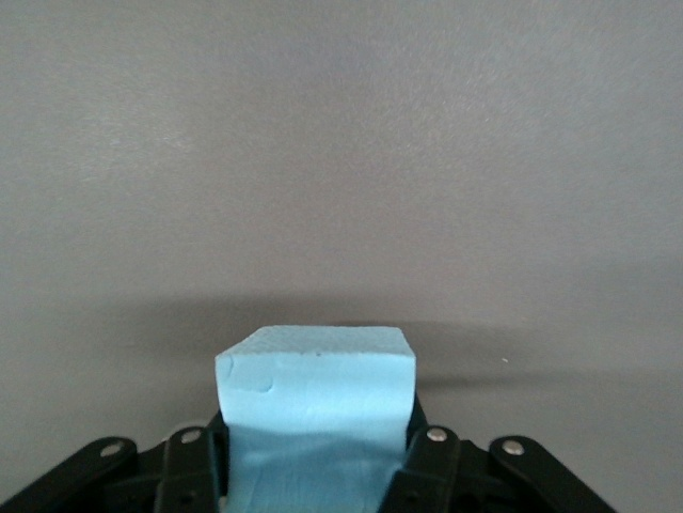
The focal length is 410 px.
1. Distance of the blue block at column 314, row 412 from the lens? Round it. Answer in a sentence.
It's about 12 cm away.
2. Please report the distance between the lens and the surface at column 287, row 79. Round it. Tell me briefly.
Roughly 20 cm.
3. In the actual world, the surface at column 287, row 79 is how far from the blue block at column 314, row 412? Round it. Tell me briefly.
roughly 15 cm
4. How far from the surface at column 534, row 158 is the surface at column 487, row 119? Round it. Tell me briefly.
Estimated: 3 cm.
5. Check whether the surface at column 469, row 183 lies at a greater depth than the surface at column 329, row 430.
yes
